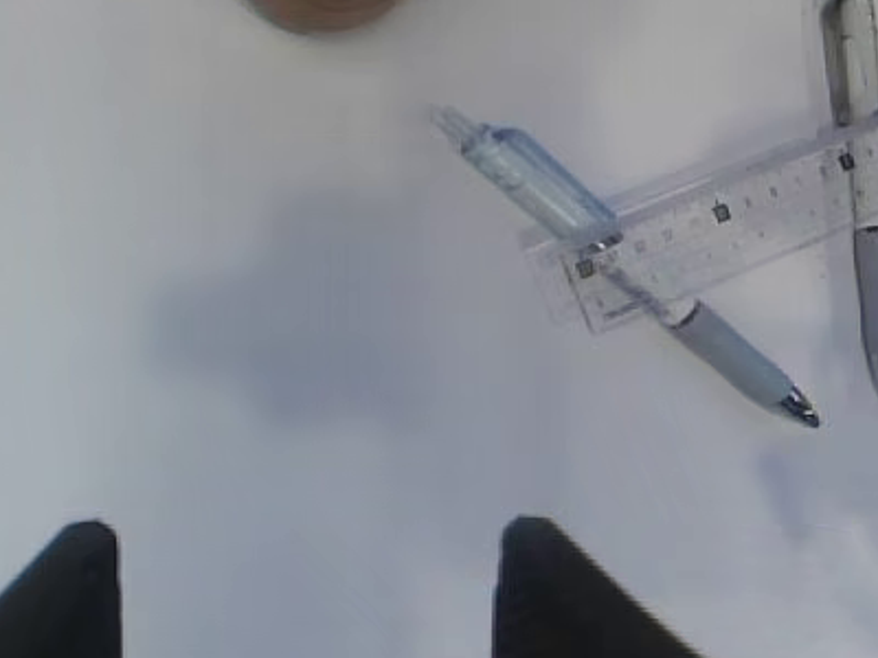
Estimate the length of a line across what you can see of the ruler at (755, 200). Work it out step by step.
Actual size ≈ 3.2 cm
Edge pixels: (741, 163), (778, 256)
Size in the image = √((778 - 741)² + (256 - 163)²) = 100 px
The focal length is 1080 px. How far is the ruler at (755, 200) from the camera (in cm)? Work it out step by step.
Distance = focal length × actual size / size in the image = 1080 × 3.2 / 100 = 34.6 cm
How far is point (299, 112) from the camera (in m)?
0.311
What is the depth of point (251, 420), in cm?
29.5
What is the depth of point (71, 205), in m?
0.291
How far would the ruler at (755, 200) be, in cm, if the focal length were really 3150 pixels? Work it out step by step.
Distance = focal length × actual size / size in the image = 3150 × 3.2 / 100 = 100.8 cm
